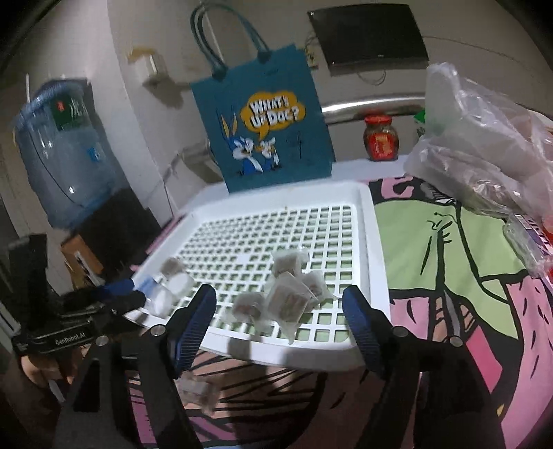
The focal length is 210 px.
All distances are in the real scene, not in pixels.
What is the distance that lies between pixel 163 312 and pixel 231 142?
38.6 cm

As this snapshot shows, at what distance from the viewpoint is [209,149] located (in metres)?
0.54

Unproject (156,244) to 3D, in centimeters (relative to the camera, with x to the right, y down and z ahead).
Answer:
(-26.3, 2.6, 40.6)

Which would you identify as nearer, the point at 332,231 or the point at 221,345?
the point at 221,345

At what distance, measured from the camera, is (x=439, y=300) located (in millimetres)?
140

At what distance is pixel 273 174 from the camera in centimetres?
46.9

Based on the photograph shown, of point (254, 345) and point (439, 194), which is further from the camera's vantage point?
point (439, 194)

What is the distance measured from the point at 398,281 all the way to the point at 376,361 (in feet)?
0.44

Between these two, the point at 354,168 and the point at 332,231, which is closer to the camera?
the point at 332,231

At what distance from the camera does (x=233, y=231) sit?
0.33 metres

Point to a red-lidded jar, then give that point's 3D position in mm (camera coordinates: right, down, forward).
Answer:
(380,137), at (219, -202, 386)

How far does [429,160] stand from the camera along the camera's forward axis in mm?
254

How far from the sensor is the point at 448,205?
227mm

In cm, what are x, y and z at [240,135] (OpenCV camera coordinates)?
(-8.4, -21.9, 44.0)

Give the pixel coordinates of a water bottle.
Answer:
(65,148)

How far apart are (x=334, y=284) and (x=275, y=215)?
168mm

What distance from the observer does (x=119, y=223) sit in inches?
17.63

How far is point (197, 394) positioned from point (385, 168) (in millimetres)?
470

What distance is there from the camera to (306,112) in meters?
0.37
